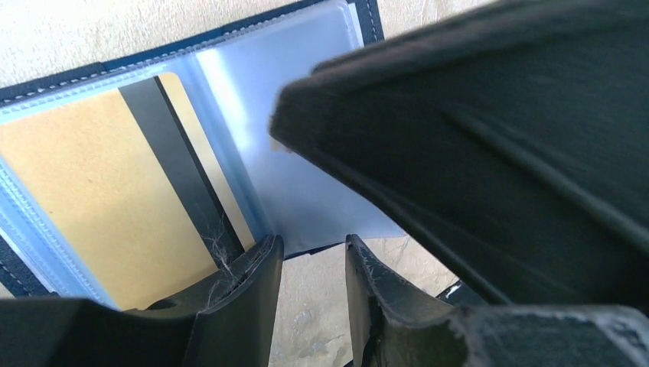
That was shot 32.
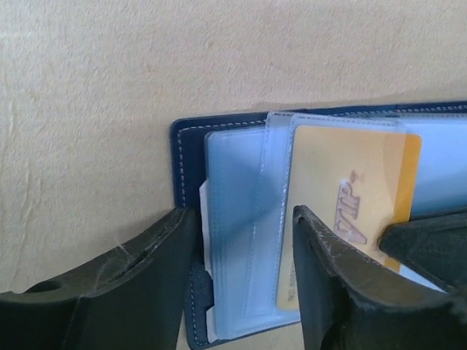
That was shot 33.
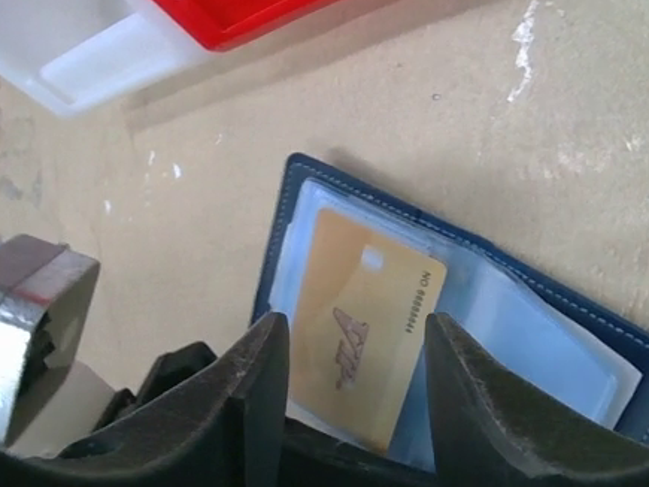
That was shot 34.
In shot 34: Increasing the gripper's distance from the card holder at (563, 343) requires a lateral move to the left.
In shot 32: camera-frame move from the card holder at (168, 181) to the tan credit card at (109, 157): 0.6 inches left, 0.3 inches up and 0.5 inches back
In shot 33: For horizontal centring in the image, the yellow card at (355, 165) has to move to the left.
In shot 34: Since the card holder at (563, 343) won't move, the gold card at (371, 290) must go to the right in the image to meet it.
